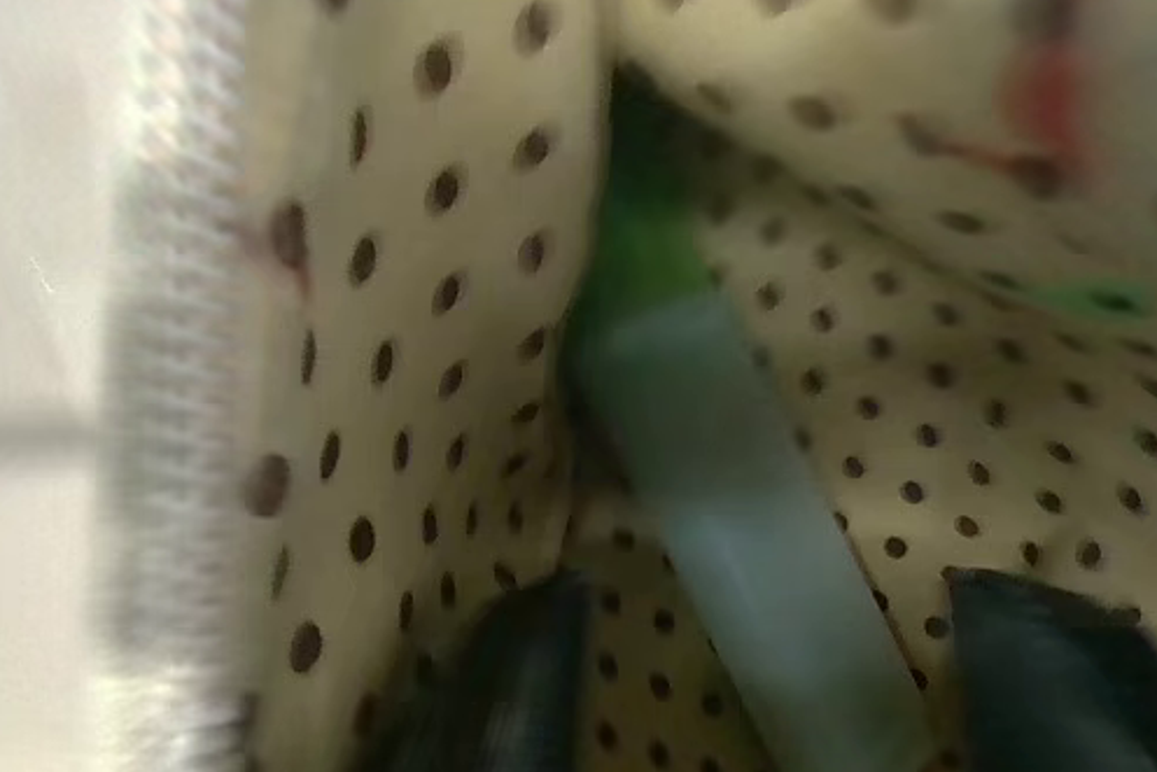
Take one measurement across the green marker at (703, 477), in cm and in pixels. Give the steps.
Physical size ≈ 2.3 cm
Opposite edges: (642, 505), (793, 439)
Apparent size = √((793 - 642)² + (505 - 439)²) = 165 px
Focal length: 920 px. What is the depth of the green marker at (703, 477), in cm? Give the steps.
Depth = focal length · physical size / apparent size = 920 · 2.3 / 165 = 12.8 cm
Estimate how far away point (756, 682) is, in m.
0.128
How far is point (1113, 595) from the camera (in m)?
0.117
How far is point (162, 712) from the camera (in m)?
0.055
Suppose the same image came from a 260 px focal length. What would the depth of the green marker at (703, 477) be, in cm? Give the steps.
Depth = focal length · physical size / apparent size = 260 · 2.3 / 165 = 3.6 cm
